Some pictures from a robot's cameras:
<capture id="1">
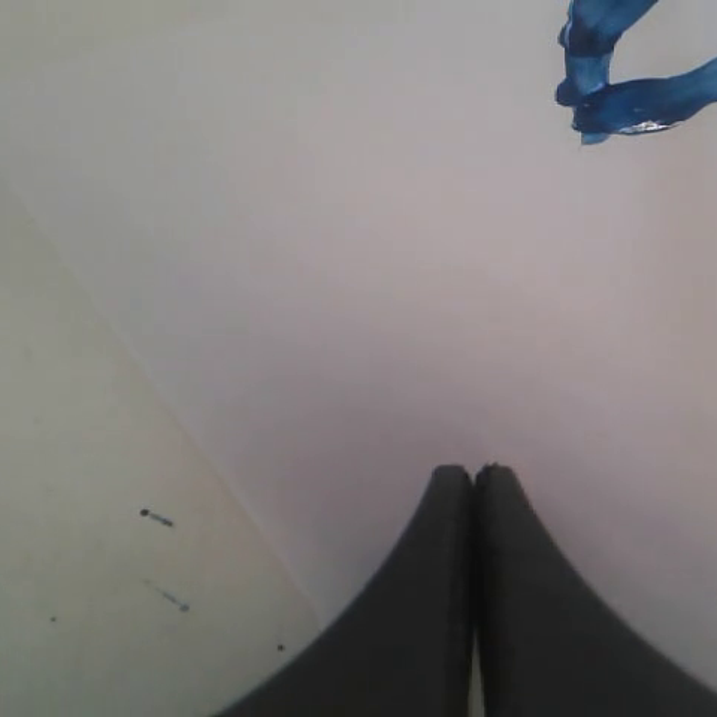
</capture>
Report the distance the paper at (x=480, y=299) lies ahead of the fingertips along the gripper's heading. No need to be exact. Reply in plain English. I'd say 46 mm.
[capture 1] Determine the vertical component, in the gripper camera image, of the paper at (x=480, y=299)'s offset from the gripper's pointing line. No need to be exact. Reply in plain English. That's 23 mm up, gripper frame.
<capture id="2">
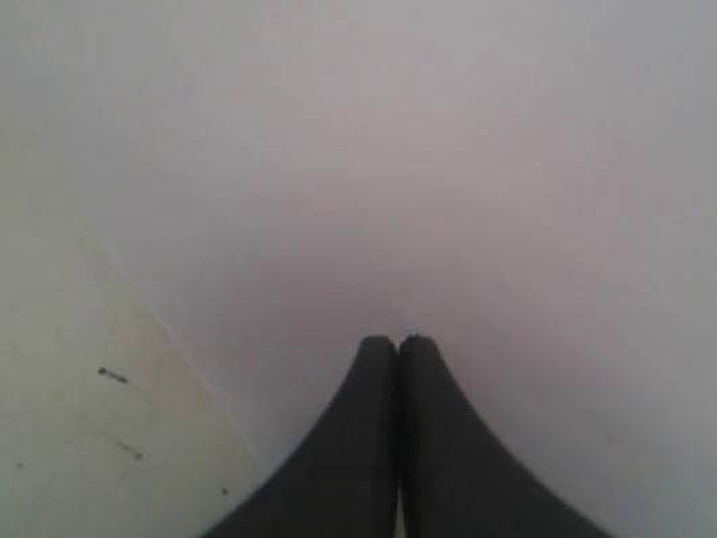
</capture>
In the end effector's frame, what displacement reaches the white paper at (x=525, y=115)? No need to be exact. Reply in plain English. Move 34 mm right, 34 mm up and 68 mm forward.
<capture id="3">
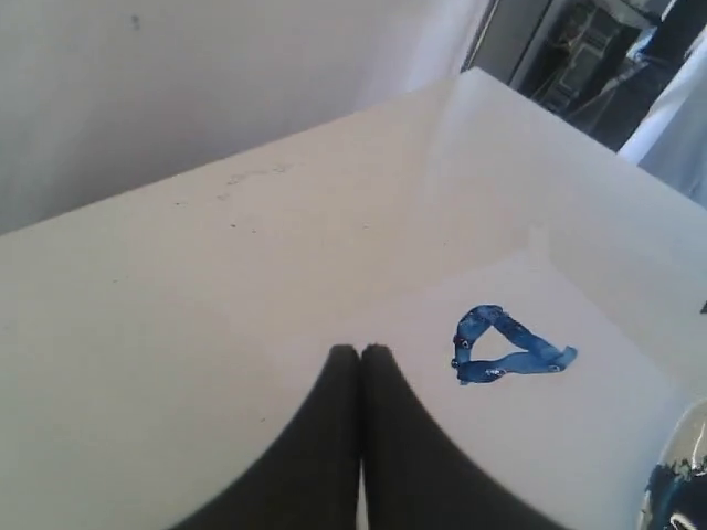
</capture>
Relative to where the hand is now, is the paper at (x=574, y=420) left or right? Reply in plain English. Right, judging by the image.
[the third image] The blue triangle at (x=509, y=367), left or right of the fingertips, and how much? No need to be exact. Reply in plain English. Approximately 114 mm right.
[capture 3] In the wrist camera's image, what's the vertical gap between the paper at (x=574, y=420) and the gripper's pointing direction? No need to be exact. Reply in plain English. It's 180 mm down.
